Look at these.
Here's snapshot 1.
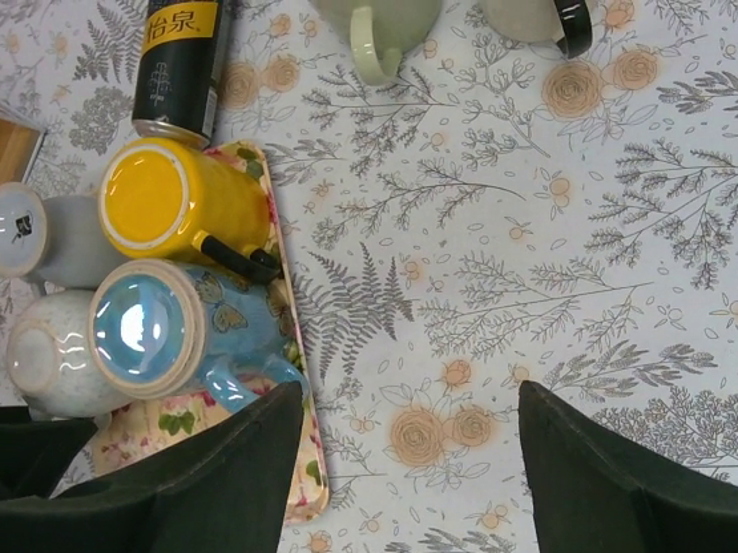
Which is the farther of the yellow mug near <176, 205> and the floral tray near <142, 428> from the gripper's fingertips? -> the floral tray
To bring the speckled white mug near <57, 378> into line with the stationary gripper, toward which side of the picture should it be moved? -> right
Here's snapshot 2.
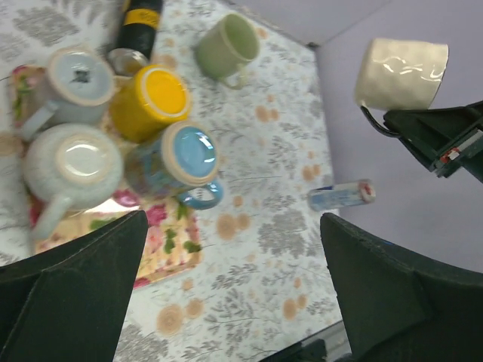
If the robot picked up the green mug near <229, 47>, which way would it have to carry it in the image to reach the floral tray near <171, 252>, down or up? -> down
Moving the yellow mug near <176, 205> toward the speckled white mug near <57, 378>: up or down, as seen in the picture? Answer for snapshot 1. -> down
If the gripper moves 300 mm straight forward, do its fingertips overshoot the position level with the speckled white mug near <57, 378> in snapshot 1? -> yes
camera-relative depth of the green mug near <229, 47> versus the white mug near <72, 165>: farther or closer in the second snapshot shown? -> farther
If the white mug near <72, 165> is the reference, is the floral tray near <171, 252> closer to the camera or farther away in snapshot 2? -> farther
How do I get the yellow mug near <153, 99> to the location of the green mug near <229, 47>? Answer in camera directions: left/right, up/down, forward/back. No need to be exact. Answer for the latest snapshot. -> right by 92 mm, then up by 119 mm, then forward by 113 mm
